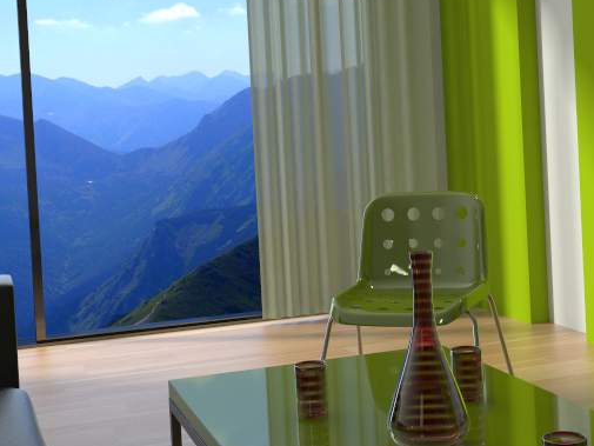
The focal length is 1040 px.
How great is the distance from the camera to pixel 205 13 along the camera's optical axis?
37.4ft

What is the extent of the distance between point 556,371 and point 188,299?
7882 millimetres

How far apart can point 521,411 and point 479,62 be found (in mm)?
3282

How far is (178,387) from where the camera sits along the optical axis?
2.79 metres

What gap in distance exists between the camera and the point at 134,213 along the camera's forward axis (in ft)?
37.8

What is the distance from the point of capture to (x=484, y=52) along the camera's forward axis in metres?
5.29

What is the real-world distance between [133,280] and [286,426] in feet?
30.8

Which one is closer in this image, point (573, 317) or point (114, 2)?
point (573, 317)

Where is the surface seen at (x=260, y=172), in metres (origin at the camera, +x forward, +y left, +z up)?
(5.44, 0.19, 0.26)

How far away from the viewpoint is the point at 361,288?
368 centimetres

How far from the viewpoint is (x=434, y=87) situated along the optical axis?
5.79 meters

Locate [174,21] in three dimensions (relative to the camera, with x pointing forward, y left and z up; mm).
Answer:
(11394, 1332, 2197)

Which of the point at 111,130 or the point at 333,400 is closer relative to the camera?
the point at 333,400

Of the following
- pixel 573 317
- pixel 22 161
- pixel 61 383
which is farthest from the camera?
pixel 22 161

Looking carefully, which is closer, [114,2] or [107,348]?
[107,348]

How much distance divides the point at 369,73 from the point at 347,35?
23cm

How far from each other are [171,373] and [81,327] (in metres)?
7.22

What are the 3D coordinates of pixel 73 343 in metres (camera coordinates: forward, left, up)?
(5.32, 1.10, -0.59)

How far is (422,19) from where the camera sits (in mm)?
5596

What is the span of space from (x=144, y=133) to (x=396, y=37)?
6.27 metres

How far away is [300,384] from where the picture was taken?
2.41m

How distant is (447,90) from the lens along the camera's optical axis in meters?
5.75

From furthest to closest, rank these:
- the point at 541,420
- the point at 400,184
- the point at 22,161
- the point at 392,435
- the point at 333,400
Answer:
the point at 22,161, the point at 400,184, the point at 333,400, the point at 541,420, the point at 392,435
